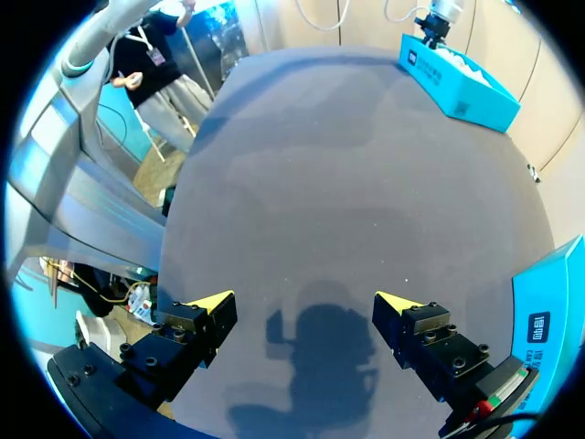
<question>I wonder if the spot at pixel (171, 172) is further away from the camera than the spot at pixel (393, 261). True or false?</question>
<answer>true</answer>
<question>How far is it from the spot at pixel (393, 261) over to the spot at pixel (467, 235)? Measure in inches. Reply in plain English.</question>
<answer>Close to 5.9 in.</answer>
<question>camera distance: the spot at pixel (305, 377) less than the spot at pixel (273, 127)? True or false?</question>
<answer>true</answer>
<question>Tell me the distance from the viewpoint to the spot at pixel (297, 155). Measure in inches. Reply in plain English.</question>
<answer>That's 12.5 in.</answer>
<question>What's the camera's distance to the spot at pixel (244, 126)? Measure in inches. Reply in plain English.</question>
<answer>It's about 14.6 in away.</answer>
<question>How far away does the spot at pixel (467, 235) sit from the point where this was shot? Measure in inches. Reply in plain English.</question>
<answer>Around 9.1 in.</answer>
